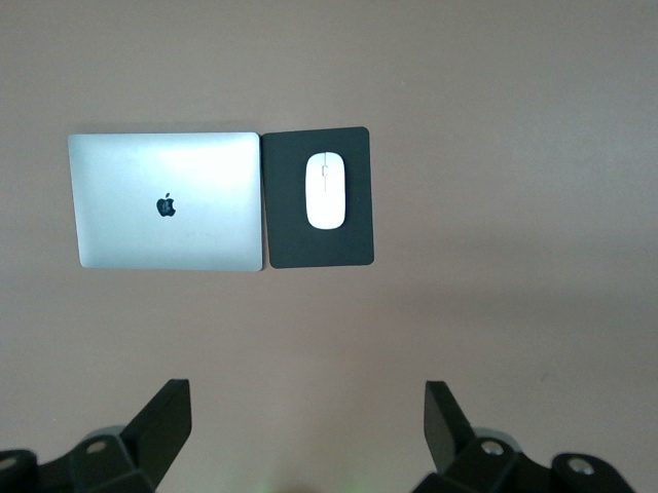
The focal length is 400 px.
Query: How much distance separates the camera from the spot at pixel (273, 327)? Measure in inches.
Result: Approx. 25.4 inches
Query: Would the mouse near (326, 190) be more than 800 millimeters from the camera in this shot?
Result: No
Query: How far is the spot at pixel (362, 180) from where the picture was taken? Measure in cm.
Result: Approx. 59.9 centimeters
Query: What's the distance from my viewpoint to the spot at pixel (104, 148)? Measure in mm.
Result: Approx. 609 millimeters
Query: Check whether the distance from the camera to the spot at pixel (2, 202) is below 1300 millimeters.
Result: Yes
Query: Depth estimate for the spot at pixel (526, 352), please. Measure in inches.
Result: Approx. 24.6 inches
